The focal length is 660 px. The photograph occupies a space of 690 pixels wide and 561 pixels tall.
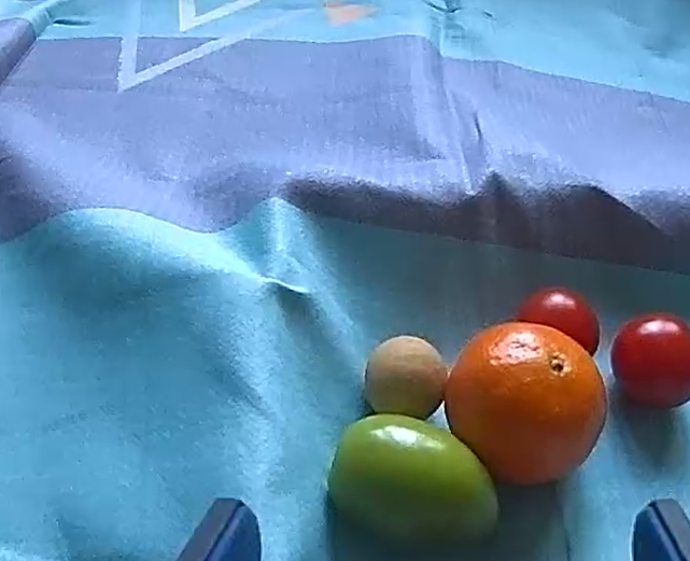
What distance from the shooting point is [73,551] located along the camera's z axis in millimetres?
159

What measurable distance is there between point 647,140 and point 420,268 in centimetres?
16.4

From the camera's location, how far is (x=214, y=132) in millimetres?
285

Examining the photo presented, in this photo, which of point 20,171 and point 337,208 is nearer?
point 337,208

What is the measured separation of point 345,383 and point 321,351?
0.012 meters

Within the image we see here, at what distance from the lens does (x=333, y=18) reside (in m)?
0.359

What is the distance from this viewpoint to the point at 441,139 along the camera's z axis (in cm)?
25.6

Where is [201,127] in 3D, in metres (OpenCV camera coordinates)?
(-0.065, -0.069, 0.288)

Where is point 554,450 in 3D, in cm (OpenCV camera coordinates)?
(5.4, 4.4, 16.2)

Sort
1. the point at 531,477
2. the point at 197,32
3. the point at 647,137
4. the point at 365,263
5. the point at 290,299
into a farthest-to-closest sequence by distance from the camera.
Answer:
the point at 197,32 > the point at 647,137 > the point at 365,263 > the point at 290,299 > the point at 531,477

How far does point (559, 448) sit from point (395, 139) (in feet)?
0.481

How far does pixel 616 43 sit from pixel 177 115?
10.36 inches

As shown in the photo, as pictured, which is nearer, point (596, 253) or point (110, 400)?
point (110, 400)

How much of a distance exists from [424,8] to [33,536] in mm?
342

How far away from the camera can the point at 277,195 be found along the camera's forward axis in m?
0.219

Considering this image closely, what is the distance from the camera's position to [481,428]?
166 mm

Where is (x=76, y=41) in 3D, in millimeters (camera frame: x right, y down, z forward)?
(-156, -137, 339)

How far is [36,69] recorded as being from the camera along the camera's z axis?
31.9 cm

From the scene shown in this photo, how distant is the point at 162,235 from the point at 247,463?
0.088 m

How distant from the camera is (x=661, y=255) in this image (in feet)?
0.740

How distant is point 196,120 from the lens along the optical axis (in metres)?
0.291

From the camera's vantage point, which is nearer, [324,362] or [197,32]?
[324,362]

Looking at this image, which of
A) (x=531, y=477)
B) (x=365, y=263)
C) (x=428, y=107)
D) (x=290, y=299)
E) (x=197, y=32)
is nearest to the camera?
(x=531, y=477)
